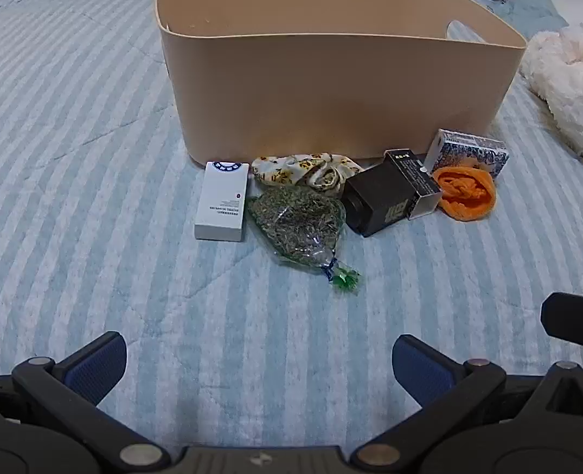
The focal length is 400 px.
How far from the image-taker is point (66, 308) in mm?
225

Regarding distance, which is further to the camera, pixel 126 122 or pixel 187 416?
pixel 126 122

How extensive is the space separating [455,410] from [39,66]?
1.700 ft

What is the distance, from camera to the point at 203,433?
19.5 cm

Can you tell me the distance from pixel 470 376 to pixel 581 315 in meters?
0.09

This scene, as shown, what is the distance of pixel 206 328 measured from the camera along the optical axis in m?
0.23

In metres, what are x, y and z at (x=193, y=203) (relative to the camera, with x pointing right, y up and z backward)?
(-0.070, 0.024, -0.284)

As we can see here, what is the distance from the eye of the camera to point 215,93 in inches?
9.58

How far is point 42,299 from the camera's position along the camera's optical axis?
22.6 cm

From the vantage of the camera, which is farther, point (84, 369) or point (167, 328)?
point (167, 328)

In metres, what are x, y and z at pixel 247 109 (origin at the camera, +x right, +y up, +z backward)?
(-0.029, 0.084, -0.257)

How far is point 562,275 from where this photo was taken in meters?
0.28

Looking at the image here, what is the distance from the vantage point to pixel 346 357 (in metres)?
0.23

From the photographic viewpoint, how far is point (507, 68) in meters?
0.27

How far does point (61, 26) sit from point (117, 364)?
56.1 cm

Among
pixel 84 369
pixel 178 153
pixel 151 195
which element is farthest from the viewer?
pixel 178 153

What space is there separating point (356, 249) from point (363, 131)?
0.09m

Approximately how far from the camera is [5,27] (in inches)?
18.43

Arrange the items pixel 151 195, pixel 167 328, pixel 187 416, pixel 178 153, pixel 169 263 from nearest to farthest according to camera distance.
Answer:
pixel 187 416
pixel 167 328
pixel 169 263
pixel 151 195
pixel 178 153

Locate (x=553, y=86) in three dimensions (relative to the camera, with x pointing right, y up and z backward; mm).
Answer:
(292, 163, -354)

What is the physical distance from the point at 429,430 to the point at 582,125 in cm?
43.1

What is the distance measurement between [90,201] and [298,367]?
19.1cm
